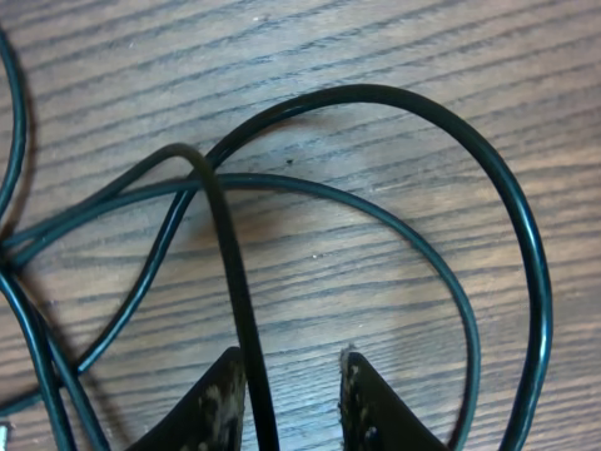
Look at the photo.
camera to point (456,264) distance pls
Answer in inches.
5.9 inches.

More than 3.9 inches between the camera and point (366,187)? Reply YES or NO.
YES

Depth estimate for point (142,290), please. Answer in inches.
Point (142,290) sits about 5.4 inches away.

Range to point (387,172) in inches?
Somewhere near 5.7 inches.

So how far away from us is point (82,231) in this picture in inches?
Roughly 5.3 inches.

